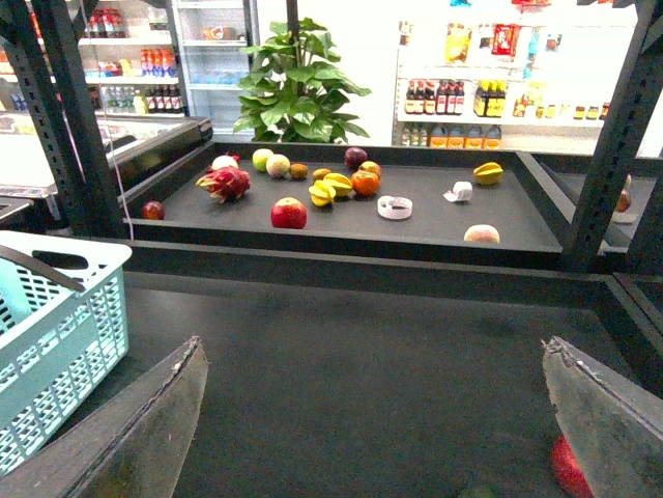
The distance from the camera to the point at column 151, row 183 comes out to 119.6cm.
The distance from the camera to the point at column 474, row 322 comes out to 76.1cm.
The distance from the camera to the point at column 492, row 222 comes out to 111.3cm.
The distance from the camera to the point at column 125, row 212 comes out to 102.2cm.
